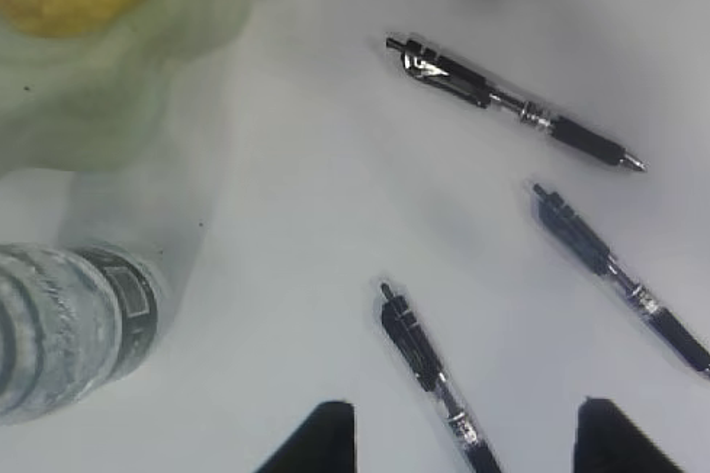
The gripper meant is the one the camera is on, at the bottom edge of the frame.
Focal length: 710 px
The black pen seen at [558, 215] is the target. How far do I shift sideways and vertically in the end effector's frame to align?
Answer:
Right 5.0 cm, down 3.5 cm
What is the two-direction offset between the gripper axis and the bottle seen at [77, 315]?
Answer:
Left 12.4 cm, down 2.6 cm
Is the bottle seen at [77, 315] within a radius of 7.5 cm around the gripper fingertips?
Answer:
No
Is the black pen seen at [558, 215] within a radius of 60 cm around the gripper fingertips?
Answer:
Yes
